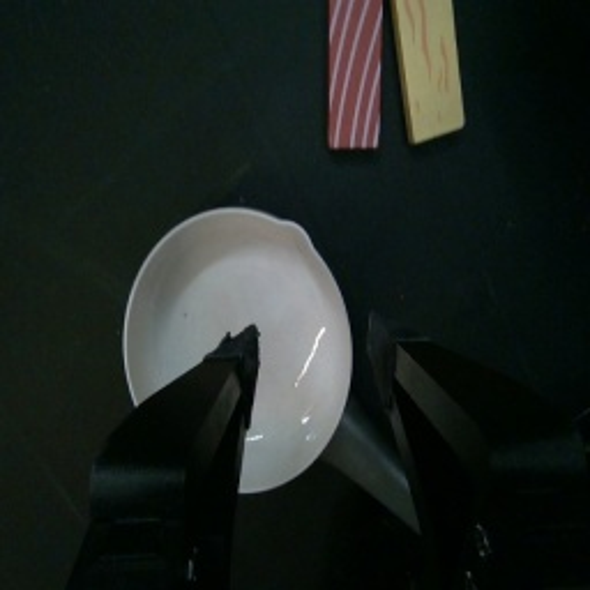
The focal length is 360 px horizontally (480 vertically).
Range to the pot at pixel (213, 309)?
201 mm.

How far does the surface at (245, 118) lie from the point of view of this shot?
184 mm.

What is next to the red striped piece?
A yellow piece with orange streaks

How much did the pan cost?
The photo can't show what the pan cost.

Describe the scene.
A round pan with a white interior, a pouring lip and a dark handle sits on a dark surface. Two flat pieces, one red with pale stripes and one yellow with orange streaks, lie near the top. Black gripper fingers reach in from the bottom.

